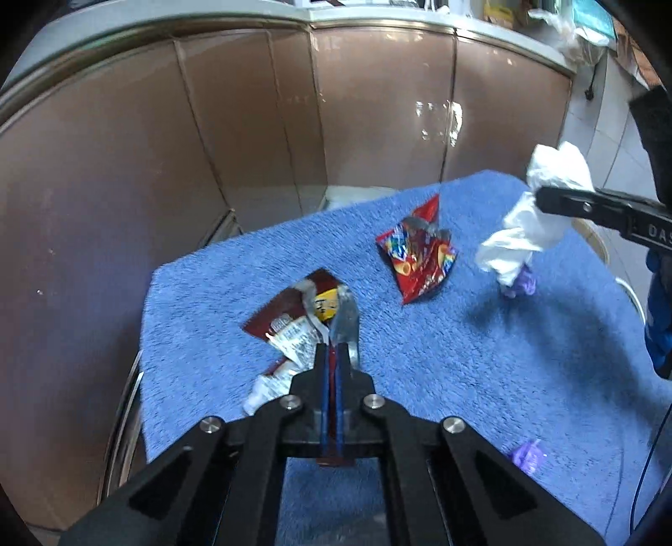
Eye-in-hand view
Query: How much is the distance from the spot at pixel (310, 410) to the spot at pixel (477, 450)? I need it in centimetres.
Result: The distance separating the spot at pixel (310, 410) and the spot at pixel (477, 450) is roughly 5.4 centimetres.
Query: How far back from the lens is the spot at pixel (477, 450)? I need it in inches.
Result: The camera sees the spot at pixel (477, 450) at a depth of 2.0 inches.
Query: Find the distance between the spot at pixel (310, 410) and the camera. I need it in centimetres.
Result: Looking through the camera, the spot at pixel (310, 410) is about 7.6 centimetres away.
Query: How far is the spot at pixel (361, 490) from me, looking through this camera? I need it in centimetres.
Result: Along the camera's viewing axis, the spot at pixel (361, 490) is 13.1 centimetres out.
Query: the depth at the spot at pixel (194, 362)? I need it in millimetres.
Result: Measured from the camera, the spot at pixel (194, 362) is 197 millimetres away.
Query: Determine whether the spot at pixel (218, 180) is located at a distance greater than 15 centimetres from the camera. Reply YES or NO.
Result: YES
